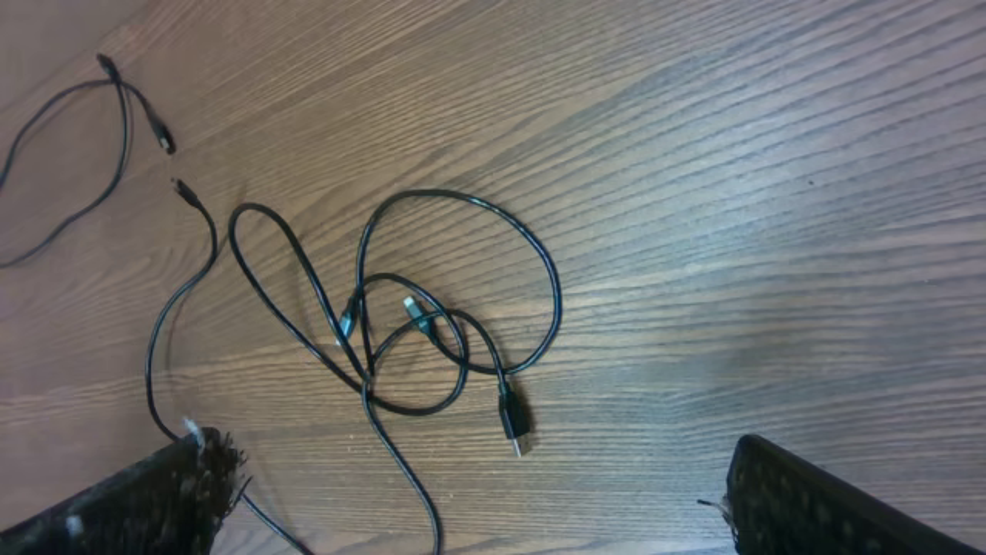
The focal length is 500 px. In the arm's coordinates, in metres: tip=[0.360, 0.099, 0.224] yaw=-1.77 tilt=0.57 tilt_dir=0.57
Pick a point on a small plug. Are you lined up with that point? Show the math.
Small plug: pixel (512, 406)
Going straight down, the gripper lands at: (647, 322)
Gap right in the image ~ -0.089 m
Gap up in the image ~ -0.062 m
Image right, in the arm's axes = (cos(yaw), sin(yaw)) = (cos(-1.77), sin(-1.77)) = (-0.198, -0.980)
Image up, in the arm's axes = (-sin(yaw), cos(yaw)) = (0.980, -0.198)
Move = gap right * image right + gap up * image up = -0.089 * (-0.198, -0.980) + (-0.062) * (0.980, -0.198) = (-0.043, 0.099) m
New position = tip + move = (0.360, 0.099) + (-0.043, 0.099) = (0.317, 0.198) m
Length of the move = sqrt((-0.043)**2 + 0.099**2) = 0.108 m
Lined up (within 0.02 m)? 0.108 >= 0.02, so no
